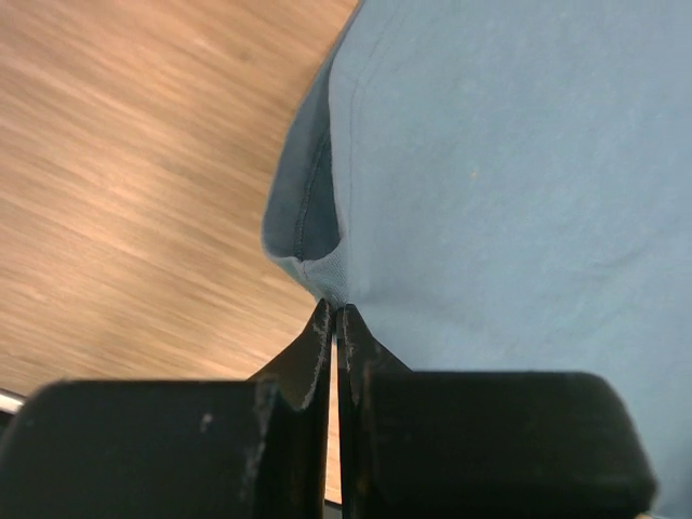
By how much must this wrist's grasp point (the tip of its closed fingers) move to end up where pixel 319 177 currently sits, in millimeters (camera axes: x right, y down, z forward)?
(-12, -65, 87)

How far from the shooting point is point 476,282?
0.265 m

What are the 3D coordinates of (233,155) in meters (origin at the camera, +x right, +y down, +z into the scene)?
(-0.062, -0.058, 0.229)

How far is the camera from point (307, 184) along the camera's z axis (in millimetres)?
236

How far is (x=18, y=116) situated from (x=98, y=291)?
0.096m

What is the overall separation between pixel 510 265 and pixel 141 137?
0.741 feet

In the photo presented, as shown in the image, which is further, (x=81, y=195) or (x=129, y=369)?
(x=129, y=369)

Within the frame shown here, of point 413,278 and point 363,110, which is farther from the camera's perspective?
point 413,278

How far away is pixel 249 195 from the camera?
0.234 meters

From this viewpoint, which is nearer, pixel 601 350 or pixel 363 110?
pixel 363 110

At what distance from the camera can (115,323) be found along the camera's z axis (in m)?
0.236

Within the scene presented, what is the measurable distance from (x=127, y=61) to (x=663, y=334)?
373mm

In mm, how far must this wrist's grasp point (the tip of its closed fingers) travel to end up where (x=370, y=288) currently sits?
105

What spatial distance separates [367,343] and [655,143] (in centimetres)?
26.6

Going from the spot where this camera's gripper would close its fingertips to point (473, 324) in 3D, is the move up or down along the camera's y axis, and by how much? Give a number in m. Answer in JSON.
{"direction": "down", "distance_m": 0.022}

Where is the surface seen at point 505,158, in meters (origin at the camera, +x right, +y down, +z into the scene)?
(0.094, -0.062, 0.252)

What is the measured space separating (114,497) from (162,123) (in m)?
0.226

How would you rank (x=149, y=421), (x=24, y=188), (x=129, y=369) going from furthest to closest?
(x=129, y=369) > (x=24, y=188) > (x=149, y=421)

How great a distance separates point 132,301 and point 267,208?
91 millimetres

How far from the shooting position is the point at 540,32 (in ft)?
0.793

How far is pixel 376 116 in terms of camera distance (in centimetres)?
23.7

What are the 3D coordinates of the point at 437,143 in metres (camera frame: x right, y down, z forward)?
(0.052, -0.069, 0.245)

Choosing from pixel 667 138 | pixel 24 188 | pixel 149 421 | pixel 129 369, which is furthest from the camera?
pixel 667 138

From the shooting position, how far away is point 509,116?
0.812 ft

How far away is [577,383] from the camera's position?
35 mm

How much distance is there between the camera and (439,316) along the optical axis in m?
0.265

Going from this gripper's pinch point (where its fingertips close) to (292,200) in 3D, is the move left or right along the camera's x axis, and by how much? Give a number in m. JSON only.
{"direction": "left", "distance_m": 0.027}
